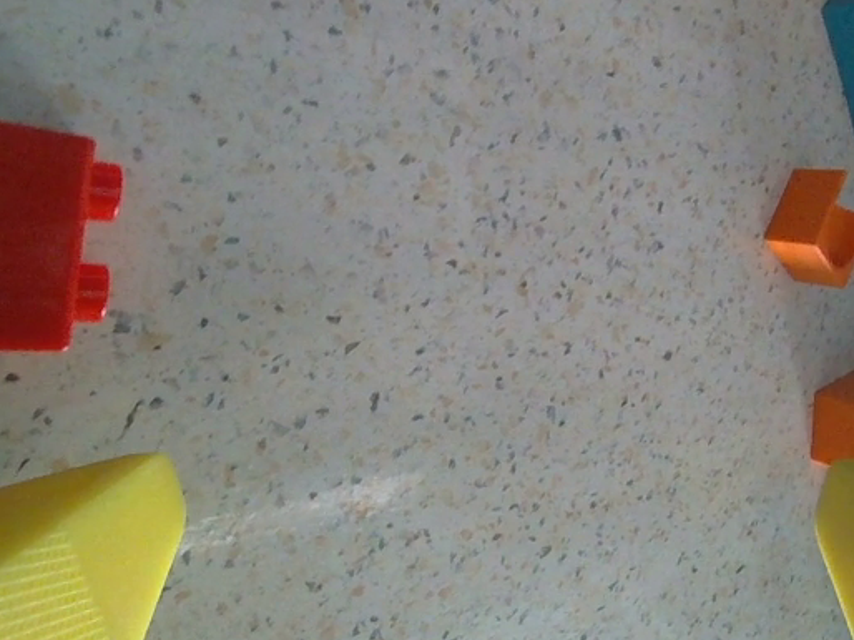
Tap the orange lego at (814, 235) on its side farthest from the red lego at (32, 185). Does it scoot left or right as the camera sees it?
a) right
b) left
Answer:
b
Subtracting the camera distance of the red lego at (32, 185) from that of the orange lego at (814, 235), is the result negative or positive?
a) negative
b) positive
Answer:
b
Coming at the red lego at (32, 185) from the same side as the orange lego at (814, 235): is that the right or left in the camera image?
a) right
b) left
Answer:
a
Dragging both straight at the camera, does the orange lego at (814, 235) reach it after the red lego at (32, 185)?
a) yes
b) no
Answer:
a
